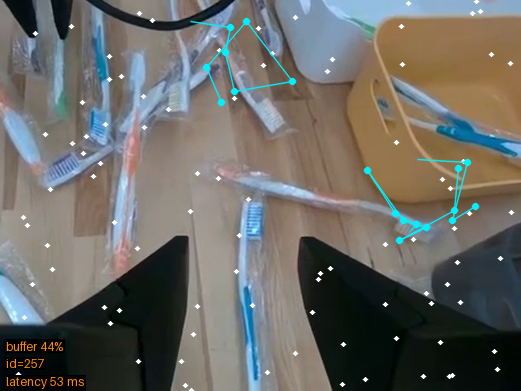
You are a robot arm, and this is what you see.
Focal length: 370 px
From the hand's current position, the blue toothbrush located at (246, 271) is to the right.
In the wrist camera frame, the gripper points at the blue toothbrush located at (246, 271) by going down.
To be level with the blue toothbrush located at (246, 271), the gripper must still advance 14 cm.
